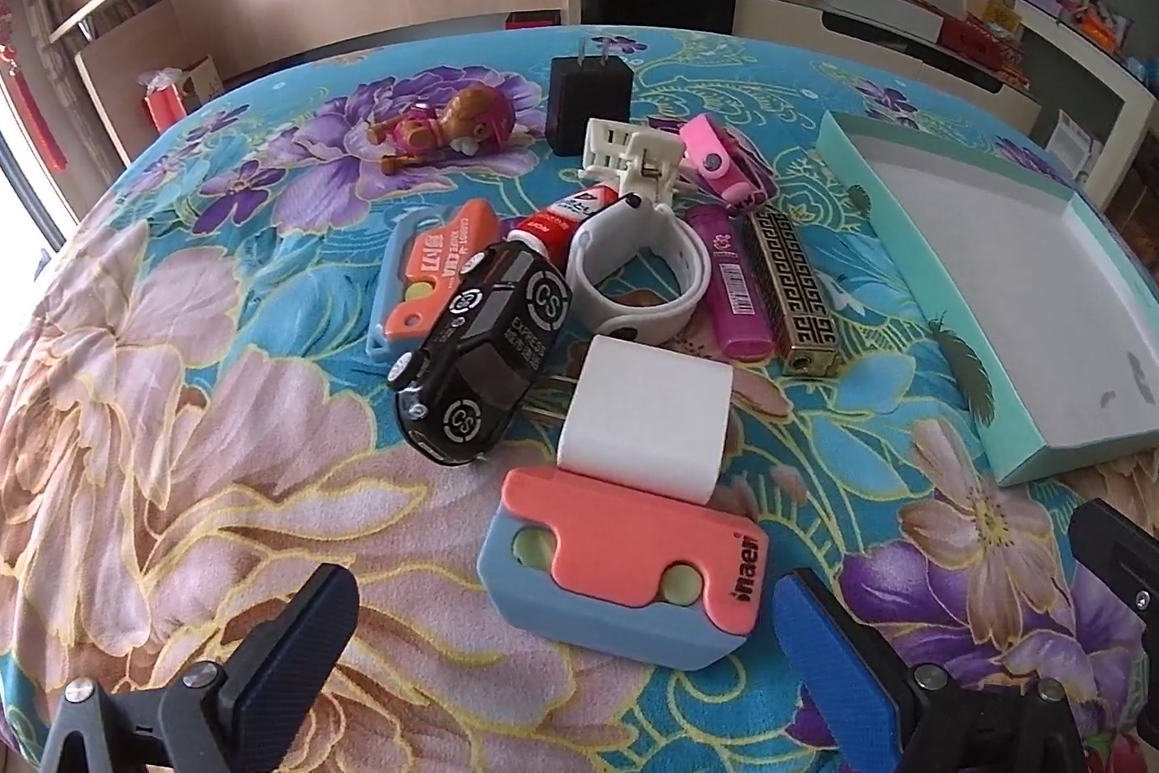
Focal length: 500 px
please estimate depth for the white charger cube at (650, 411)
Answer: That's 13.0cm.
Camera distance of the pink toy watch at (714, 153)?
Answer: 18.3cm from the camera.
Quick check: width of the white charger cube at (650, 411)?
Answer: About 4.1cm across.
